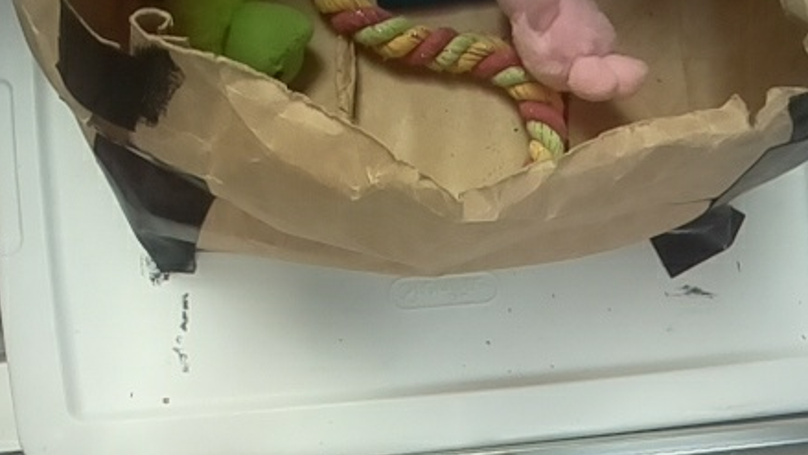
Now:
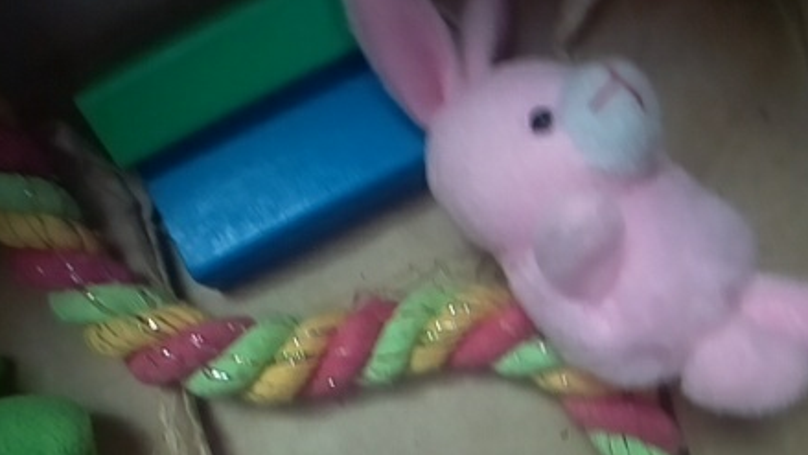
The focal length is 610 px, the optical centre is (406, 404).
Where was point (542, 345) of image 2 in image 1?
[518, 68]
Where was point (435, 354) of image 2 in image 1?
[470, 59]
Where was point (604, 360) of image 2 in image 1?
[541, 59]
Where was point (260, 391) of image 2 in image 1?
[391, 45]
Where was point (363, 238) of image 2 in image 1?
[453, 9]
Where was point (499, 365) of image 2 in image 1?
[496, 77]
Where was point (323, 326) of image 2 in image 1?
[426, 29]
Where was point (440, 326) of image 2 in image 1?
[477, 46]
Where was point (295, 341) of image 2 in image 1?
[413, 29]
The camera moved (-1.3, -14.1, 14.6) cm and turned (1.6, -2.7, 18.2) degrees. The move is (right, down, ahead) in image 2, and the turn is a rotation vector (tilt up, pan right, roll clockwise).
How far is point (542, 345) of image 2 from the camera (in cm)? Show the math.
In image 1: (518, 68)
Lens distortion: too large to triangulate
Depth by eye: about 12.1 cm
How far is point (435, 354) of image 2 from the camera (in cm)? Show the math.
In image 1: (470, 59)
Lens distortion: small
Corrected for the turn = (470, 59) rotated by (-1.6, 2.7, -18.2) degrees = (390, 73)
Disparity in y = 73 - 354 = -281 px
Pixels from centre = 73 - 404 = -331 px
Depth = (focal length * move down - pixels from centre * move ahead) / disparity = (610 * (-14.1) - (-331) * 14.6) / (-281) = (-8601 - (-4832.6)) / (-281) = -3768.4 / (-281) = 13.4 cm
